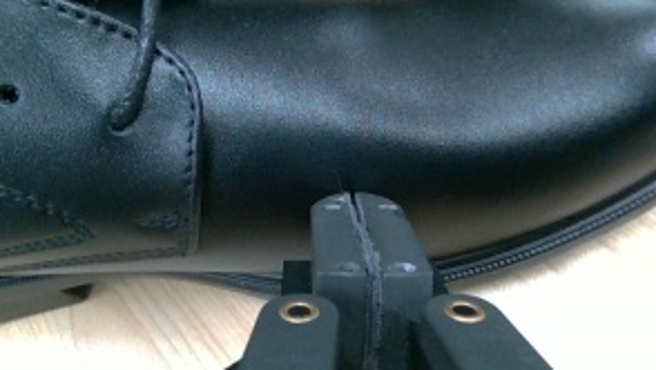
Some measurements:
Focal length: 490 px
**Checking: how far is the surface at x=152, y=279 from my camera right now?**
16.2 centimeters

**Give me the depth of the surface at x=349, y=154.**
9.8 centimeters

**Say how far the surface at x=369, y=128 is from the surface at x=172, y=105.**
3.8 centimeters

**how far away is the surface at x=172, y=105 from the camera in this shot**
9.2 centimeters

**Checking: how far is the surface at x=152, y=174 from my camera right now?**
9.2 centimeters

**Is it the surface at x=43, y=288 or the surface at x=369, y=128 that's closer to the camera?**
the surface at x=369, y=128

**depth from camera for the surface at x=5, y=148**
8.5 centimeters

